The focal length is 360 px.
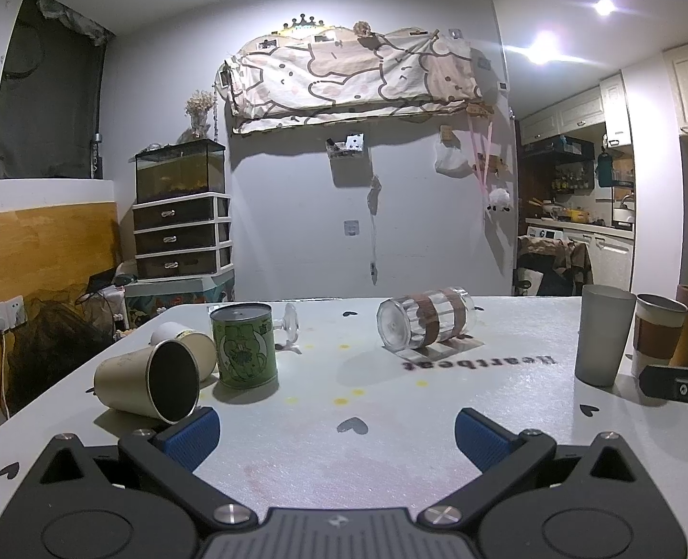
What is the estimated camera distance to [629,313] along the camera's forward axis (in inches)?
12.27

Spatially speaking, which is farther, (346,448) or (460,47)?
(460,47)

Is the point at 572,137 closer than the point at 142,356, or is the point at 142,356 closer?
the point at 142,356

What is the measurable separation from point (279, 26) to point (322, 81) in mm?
343

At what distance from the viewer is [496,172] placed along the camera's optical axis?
4.099 feet

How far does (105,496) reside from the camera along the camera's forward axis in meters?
0.051

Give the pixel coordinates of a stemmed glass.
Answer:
(290, 324)

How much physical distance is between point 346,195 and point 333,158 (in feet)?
0.479

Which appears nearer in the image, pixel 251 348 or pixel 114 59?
pixel 251 348

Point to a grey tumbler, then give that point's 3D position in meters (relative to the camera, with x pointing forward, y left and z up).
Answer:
(604, 335), at (0.325, -0.297, -0.052)

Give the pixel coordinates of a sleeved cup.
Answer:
[659, 335]

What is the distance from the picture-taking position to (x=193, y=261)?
1.133m

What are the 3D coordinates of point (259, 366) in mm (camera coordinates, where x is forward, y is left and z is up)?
(383, 95, -96)

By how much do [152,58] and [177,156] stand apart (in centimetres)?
61.6

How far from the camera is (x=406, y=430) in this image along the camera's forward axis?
294 mm

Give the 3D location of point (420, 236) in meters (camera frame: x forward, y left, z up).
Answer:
(1.321, -0.286, 0.163)

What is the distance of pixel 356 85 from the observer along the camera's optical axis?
1186mm

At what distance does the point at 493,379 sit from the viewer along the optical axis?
38.0cm

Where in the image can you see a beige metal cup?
(149,381)

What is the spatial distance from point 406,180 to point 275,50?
0.733 meters

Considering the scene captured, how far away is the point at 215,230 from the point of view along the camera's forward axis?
3.730ft

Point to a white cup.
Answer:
[184,338]

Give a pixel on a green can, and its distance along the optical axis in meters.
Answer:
[244,345], 0.373 meters
